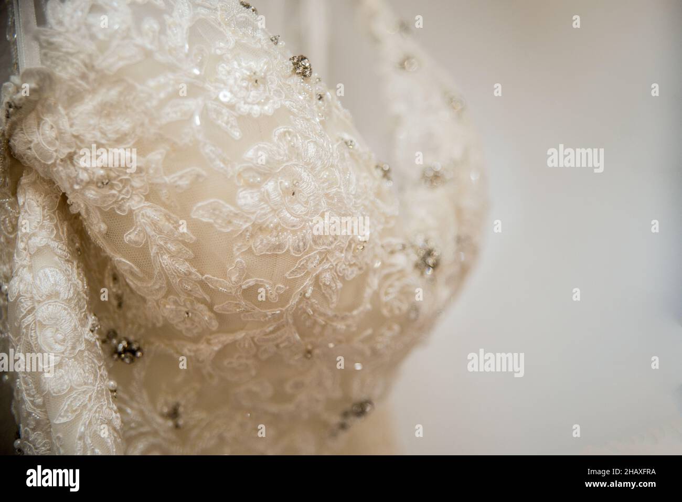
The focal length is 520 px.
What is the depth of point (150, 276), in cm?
25.9
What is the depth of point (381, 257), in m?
0.32
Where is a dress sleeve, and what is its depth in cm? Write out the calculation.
Location: (55, 335)
Edges: (29, 168), (74, 454)
Size in the image = sqrt((74 - 29)**2 + (454 - 168)**2) = 290 px
Physical size ~ 14.0 cm
Distance from the camera = focal length * physical size / size in the image = 520 * 14.0 / 290 = 25.1 cm
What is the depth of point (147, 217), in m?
0.24
